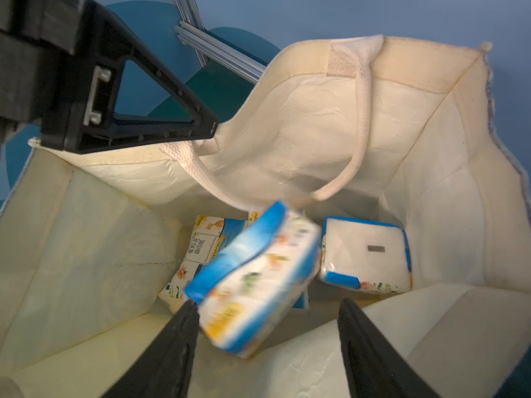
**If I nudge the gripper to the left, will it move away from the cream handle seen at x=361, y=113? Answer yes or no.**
Yes.

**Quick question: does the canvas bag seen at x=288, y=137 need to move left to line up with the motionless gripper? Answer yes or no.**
Yes.

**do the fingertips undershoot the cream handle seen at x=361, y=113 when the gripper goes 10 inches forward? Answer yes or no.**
No.

